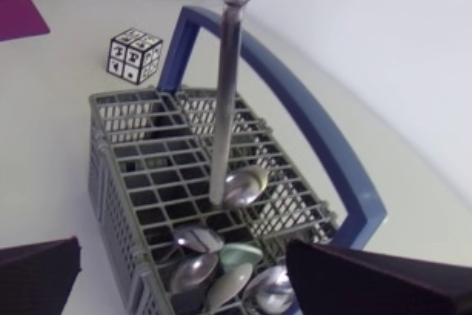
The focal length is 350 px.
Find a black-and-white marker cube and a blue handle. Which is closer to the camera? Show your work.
Black-and-white marker cube: at (136, 53), depth ≈ 49.5 cm
Blue handle: at (320, 131), depth ≈ 15.5 cm
Depths: 15.5 < 49.5
Closer to the camera: blue handle
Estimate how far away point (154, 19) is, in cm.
73.7
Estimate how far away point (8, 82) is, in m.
0.463
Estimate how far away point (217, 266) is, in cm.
17.7
